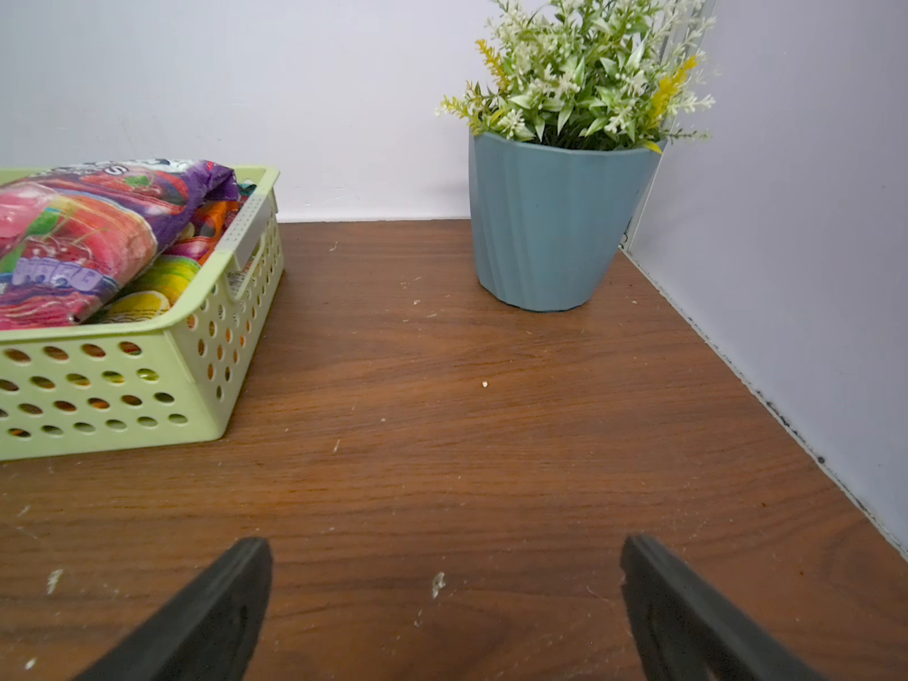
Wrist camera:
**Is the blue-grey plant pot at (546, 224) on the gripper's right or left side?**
Right!

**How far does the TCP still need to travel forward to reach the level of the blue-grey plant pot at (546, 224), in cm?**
20.6 cm from the fingertips.

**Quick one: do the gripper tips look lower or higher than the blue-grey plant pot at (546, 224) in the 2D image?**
In the 2D image, the gripper tips appear lower than the blue-grey plant pot at (546, 224).

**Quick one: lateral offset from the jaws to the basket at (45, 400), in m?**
Best guess: 0.181 m left.

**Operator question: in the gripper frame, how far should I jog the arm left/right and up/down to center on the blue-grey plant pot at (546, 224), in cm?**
You'd move 8.2 cm right and 3.8 cm up.

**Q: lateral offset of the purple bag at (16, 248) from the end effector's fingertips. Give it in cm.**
Approximately 19.2 cm left.

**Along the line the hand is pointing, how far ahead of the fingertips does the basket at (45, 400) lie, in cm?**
About 8.6 cm, forward only.

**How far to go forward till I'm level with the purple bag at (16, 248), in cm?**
11.3 cm in the pointing direction.

